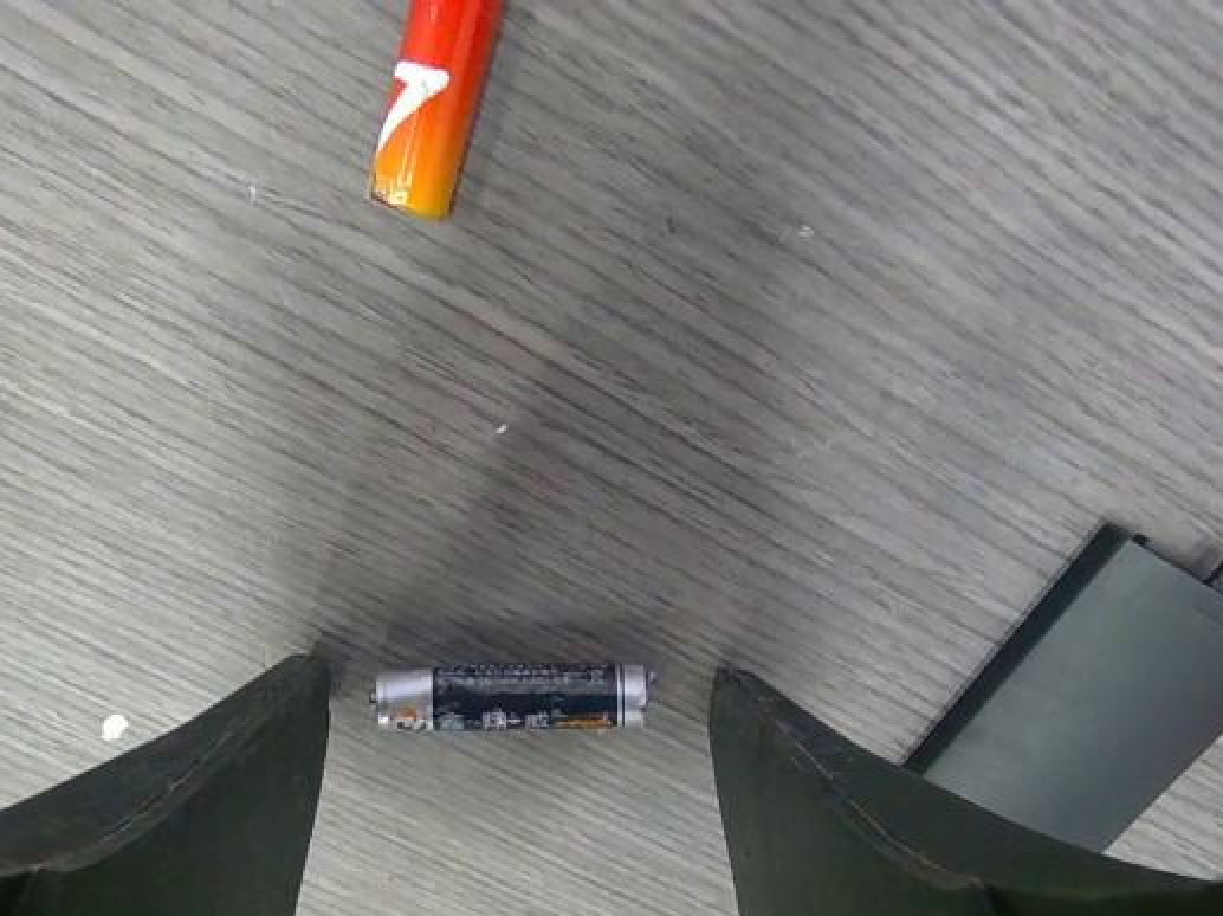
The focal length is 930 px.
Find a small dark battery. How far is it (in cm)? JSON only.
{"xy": [490, 697], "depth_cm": 14.3}
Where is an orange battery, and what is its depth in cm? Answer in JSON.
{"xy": [417, 136], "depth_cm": 11.0}
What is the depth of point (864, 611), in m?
0.144
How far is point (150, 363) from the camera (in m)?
0.131
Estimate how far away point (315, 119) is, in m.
0.118
